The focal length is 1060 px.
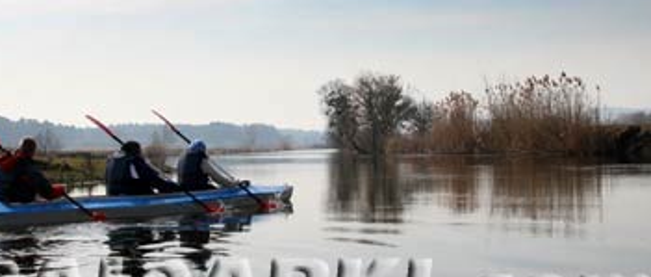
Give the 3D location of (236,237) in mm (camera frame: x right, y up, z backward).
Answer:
(-1518, -1676, -18125)

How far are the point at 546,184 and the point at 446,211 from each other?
8.31 meters

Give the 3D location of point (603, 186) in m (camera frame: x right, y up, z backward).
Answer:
(7.38, -1.28, -28.68)

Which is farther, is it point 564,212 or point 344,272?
point 564,212

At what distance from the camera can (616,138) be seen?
53.1 meters

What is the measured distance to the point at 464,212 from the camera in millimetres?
21780

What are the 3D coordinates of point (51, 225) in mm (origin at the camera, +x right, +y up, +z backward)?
(-5265, -1675, -20236)

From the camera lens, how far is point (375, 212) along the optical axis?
22623 millimetres

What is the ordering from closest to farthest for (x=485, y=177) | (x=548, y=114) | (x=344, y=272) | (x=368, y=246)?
(x=344, y=272) → (x=368, y=246) → (x=485, y=177) → (x=548, y=114)

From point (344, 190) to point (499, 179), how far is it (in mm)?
5042

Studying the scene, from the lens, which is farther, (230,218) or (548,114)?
(548,114)

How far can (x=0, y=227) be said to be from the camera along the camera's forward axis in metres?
19.8

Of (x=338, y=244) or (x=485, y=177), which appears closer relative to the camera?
(x=338, y=244)

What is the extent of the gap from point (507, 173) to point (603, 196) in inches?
457

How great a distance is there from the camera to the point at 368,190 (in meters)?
31.7

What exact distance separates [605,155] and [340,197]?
2733 centimetres

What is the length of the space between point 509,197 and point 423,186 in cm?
661

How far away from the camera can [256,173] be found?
2124 inches

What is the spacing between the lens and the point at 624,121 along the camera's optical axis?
185ft

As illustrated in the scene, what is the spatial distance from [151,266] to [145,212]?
25.1ft

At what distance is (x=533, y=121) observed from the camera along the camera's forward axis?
5236 cm

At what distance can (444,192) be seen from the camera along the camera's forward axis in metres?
28.5

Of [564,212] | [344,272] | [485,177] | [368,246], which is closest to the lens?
[344,272]
